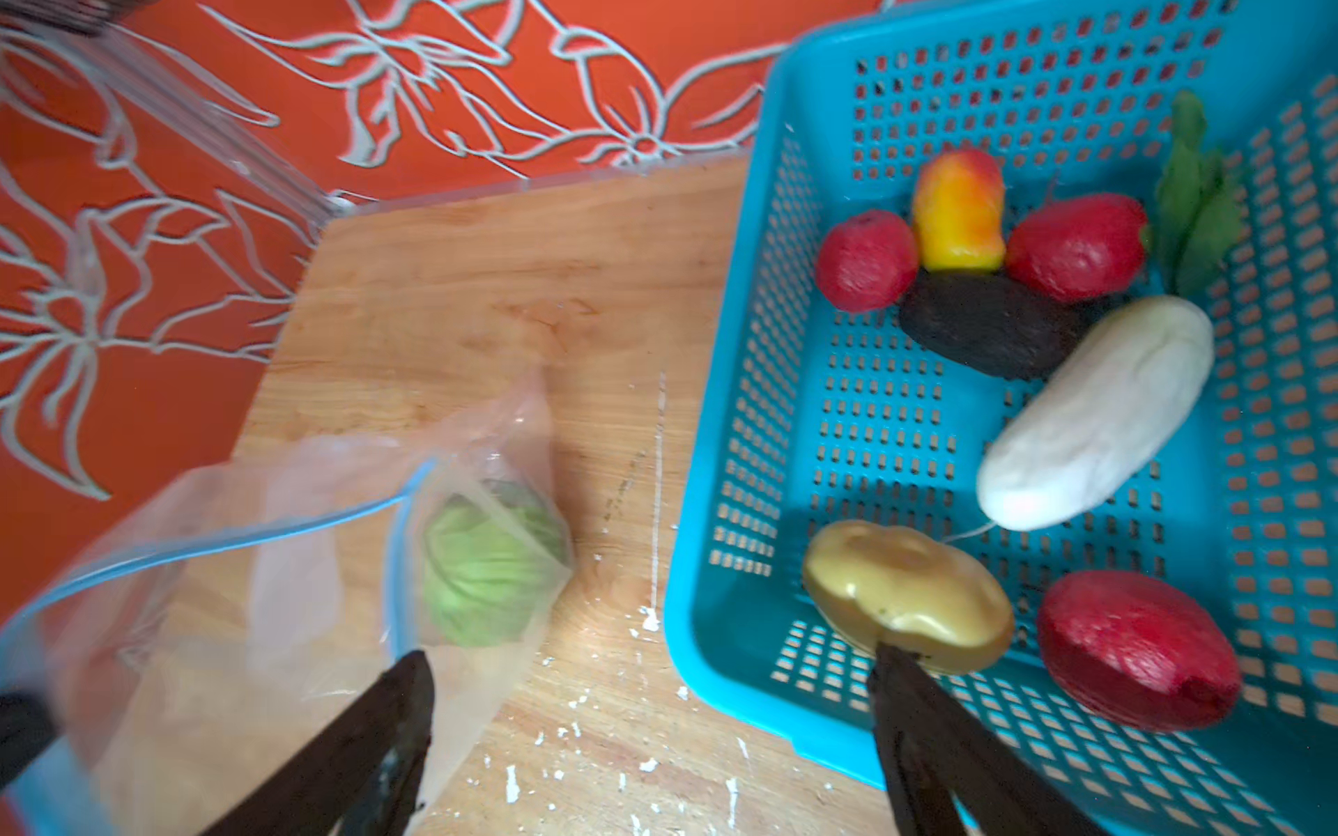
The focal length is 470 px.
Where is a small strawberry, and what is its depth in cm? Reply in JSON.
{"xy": [866, 256], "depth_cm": 28.2}
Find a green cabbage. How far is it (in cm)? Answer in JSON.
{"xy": [490, 579], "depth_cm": 29.1}
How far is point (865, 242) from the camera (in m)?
0.283
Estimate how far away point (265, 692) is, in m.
0.429
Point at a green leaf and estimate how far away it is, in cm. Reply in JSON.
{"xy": [1187, 109], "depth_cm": 23.1}
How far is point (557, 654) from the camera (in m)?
0.337
